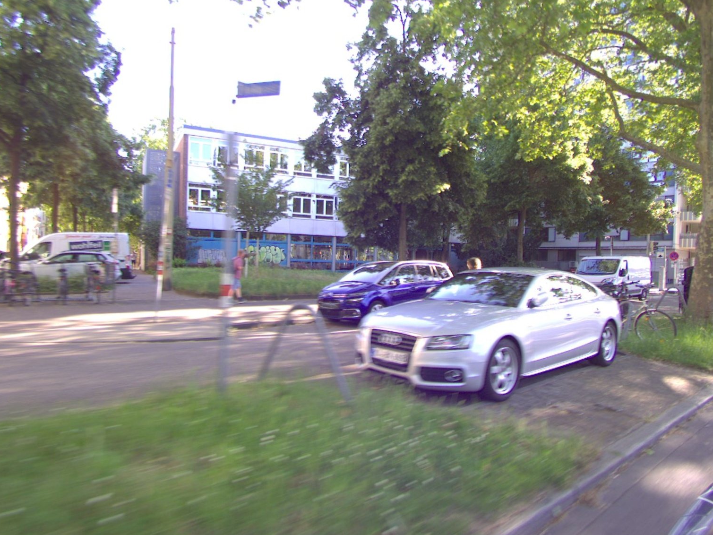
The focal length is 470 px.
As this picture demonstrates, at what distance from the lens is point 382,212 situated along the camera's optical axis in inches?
858

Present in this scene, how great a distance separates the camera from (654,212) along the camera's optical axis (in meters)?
35.8

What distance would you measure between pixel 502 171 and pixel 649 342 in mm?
22456

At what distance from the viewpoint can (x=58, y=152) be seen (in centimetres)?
1534

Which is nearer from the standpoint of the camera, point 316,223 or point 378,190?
point 378,190

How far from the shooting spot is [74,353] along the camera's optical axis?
22.7ft

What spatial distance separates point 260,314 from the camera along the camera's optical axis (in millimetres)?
12366

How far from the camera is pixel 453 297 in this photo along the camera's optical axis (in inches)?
231

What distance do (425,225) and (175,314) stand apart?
17.5 metres

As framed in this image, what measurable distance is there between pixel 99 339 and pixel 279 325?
14.6 feet

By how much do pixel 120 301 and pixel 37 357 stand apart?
288 inches

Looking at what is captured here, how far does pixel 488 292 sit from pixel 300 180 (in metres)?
38.0

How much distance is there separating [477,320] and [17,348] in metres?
6.99

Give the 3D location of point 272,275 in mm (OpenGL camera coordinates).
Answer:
(-3811, -355, -21191)

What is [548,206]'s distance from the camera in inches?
1309

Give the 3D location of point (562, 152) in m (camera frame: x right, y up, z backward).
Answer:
(11.47, 6.17, -26.59)

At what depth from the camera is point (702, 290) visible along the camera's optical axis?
10936 mm

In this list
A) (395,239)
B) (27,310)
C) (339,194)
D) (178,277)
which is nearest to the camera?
(27,310)

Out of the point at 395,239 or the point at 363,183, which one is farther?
the point at 395,239

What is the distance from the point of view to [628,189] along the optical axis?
125 feet

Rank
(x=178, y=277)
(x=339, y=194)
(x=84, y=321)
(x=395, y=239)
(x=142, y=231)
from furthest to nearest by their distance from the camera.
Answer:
(x=142, y=231)
(x=395, y=239)
(x=339, y=194)
(x=178, y=277)
(x=84, y=321)

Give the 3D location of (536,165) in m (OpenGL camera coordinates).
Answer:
(11.54, 6.31, -30.65)

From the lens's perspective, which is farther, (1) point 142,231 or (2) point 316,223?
(2) point 316,223
